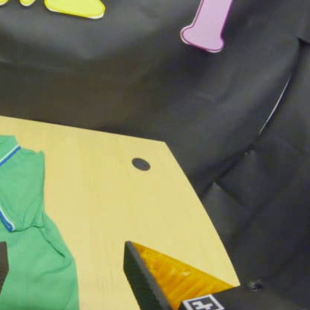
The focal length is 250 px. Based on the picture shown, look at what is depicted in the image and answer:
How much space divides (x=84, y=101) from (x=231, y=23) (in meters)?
0.532

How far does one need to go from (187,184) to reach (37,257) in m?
0.455

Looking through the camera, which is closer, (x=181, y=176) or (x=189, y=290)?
(x=189, y=290)

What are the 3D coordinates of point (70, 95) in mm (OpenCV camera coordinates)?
(-225, -186, 611)

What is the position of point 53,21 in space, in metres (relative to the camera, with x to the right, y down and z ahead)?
(-0.213, -0.372, 0.460)

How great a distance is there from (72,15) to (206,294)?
2.044 feet

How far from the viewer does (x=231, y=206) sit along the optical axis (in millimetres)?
964

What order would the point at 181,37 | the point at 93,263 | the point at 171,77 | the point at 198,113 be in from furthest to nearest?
the point at 198,113 > the point at 171,77 > the point at 181,37 > the point at 93,263

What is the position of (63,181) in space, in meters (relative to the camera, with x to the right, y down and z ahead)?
(-0.191, 0.066, 0.476)

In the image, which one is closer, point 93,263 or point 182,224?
point 93,263

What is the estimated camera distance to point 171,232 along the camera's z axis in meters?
0.485

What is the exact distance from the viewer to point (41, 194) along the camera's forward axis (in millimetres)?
412

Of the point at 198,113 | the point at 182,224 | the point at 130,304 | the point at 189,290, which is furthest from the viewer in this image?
the point at 198,113

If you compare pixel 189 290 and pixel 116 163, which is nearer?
pixel 189 290

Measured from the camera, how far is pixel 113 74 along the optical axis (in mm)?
609

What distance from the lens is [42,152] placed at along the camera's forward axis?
0.523 metres

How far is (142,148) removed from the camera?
0.746m

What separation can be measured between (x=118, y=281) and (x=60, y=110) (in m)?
0.531

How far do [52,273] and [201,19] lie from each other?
73.9 cm

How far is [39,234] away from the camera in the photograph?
34.1cm

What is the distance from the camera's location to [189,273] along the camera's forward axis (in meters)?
0.112

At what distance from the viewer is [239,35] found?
630 mm

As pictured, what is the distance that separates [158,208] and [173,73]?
414 millimetres
